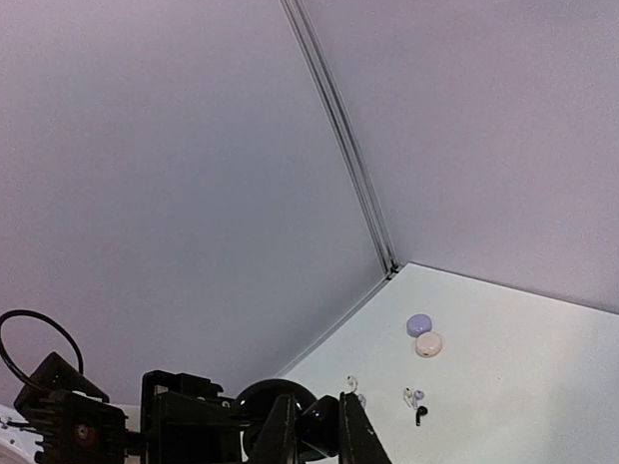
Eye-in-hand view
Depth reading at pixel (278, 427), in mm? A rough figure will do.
73 millimetres.
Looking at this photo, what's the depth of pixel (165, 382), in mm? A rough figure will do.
199 millimetres.
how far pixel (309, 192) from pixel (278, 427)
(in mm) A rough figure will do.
650 millimetres.
